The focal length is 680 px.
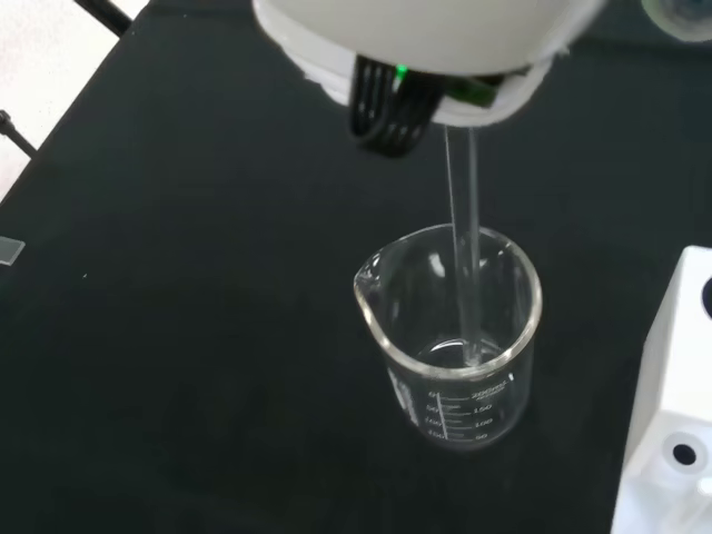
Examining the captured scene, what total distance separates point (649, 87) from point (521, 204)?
12.0 cm

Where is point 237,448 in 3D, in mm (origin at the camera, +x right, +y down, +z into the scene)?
(-62, 92, 346)

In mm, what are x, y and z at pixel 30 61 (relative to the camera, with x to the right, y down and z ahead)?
(-862, -543, 1801)

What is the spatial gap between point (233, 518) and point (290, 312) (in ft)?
0.372

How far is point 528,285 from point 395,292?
0.060 m

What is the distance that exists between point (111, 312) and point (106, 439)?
0.262ft

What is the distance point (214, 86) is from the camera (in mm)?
502

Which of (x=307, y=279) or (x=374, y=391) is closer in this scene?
(x=374, y=391)

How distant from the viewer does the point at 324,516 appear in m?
0.321

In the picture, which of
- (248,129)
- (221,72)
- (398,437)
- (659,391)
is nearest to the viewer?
(659,391)

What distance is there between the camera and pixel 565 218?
0.389 m

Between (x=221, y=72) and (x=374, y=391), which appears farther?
(x=221, y=72)

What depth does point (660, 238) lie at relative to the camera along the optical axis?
0.372 m

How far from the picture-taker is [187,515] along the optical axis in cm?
33.2

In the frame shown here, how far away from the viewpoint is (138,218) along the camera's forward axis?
1.453ft

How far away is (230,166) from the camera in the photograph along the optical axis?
0.455 meters

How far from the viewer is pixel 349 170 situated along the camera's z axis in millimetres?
436

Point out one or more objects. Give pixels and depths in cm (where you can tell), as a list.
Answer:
- clear glass beaker (454,329)
- glass rod (470,239)
- white test tube rack (672,424): 24.5 cm
